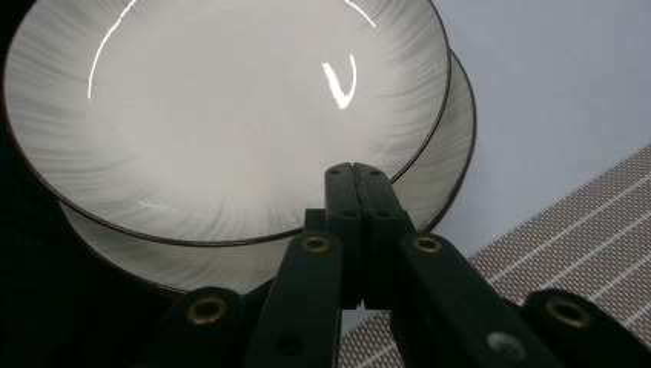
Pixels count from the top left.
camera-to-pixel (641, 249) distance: 14.5cm.
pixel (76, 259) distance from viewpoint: 20.6cm.
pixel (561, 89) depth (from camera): 19.7cm.
